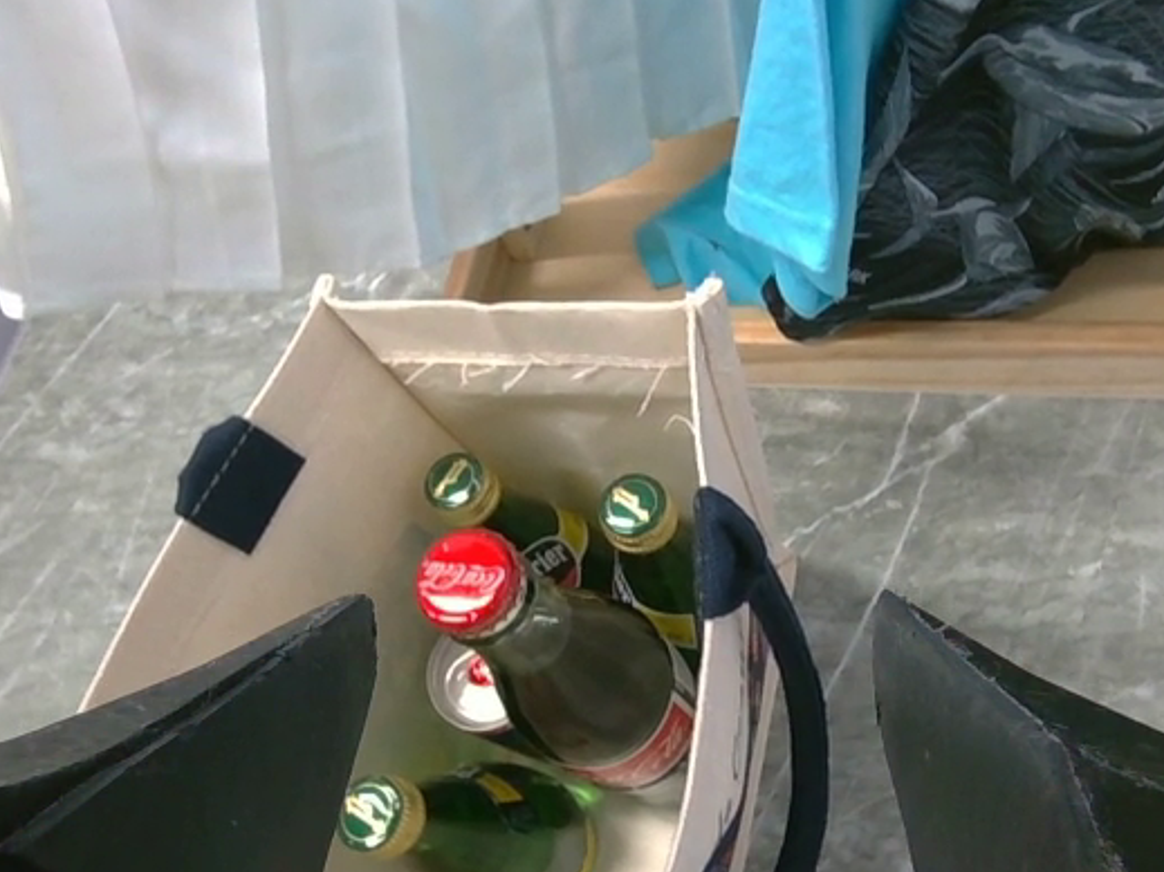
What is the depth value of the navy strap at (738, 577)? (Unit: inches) 9.2in.
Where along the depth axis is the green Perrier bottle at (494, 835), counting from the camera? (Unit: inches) 13.9in.
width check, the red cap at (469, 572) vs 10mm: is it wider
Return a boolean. True
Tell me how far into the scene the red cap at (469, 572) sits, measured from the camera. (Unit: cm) 21.7cm.
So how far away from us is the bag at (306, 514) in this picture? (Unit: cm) 31.5cm.
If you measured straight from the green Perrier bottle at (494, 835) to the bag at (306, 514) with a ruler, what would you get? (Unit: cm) 14.7cm.
